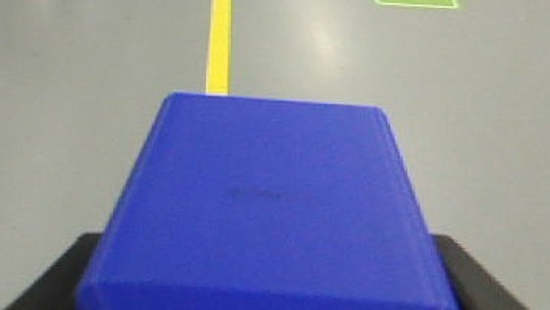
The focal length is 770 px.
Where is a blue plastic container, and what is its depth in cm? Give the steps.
Position in the image: (267, 303)
Edge pixels: (78, 294), (451, 292)
Size in the image = sqrt((451 - 78)^2 + (294 - 292)^2) = 373 px
True size ≈ 4.5 cm
Distance from the camera = focal length * true size / size in the image = 770 * 4.5 / 373 = 9.3 cm
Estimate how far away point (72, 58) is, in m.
2.023
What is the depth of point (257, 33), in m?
2.201
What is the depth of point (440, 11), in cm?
240.1
